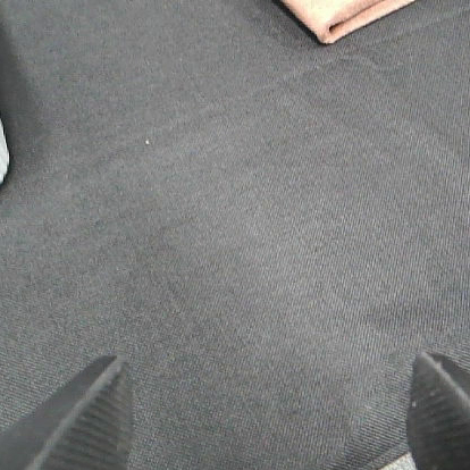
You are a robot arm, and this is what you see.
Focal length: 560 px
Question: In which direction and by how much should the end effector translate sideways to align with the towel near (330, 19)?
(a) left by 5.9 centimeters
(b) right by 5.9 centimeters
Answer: b

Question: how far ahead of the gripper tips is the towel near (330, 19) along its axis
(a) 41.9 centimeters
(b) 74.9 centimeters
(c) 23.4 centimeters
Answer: a

